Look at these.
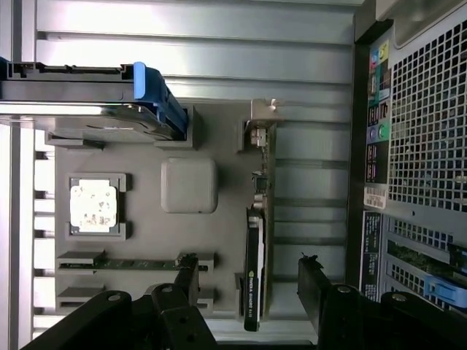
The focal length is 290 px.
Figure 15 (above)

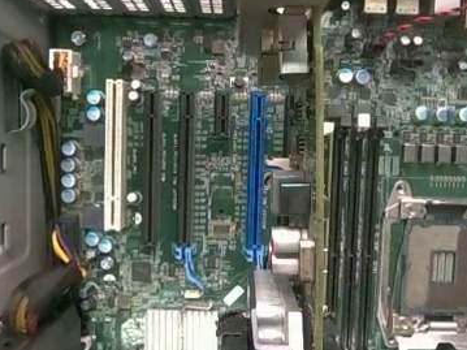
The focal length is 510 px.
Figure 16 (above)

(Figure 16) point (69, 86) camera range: 28 cm
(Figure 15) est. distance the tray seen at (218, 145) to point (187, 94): 6 cm
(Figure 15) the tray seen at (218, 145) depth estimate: 29 cm
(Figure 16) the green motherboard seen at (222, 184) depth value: 30 cm
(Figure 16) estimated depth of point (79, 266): 26 cm
